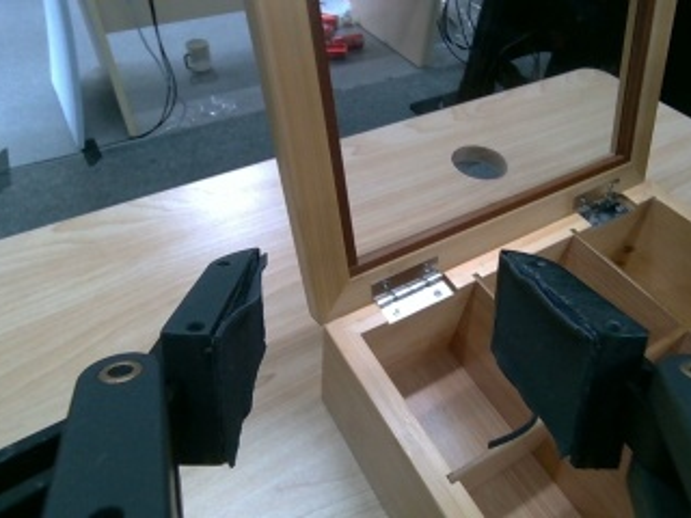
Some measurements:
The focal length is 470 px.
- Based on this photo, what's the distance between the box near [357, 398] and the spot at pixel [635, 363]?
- 14.5 cm
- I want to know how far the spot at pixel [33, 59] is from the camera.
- 180.9 cm
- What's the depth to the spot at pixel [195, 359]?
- 7.0 cm
